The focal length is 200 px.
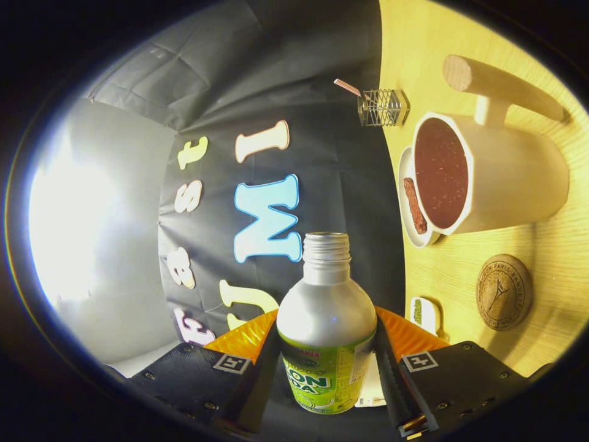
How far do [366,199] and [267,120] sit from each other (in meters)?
0.609

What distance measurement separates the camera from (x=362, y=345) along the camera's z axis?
0.088m

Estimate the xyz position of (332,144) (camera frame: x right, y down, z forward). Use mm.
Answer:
(124, -311, 655)

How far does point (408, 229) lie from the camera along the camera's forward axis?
0.313 meters

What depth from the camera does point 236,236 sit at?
2.449 ft

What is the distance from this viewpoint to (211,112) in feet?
3.090

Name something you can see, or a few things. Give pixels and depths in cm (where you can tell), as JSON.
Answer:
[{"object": "cup", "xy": [485, 178], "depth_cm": 4.4}, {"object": "uncapped bottle", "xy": [327, 319], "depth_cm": 9.2}, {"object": "pale wooden tabletop", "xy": [567, 258]}]

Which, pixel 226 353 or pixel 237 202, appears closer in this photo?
pixel 226 353

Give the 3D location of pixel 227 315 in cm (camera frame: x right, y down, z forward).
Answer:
(-29.8, 44.4, 73.1)

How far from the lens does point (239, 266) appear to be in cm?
72.6

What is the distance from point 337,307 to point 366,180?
57.0 cm

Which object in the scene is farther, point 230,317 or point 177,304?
point 177,304

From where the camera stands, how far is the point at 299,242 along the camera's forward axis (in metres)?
0.642

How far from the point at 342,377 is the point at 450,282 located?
0.711ft

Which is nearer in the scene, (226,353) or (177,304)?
(226,353)

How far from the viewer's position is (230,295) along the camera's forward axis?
72.8 centimetres

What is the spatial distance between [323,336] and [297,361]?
0.033 m

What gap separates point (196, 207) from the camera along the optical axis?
0.882m
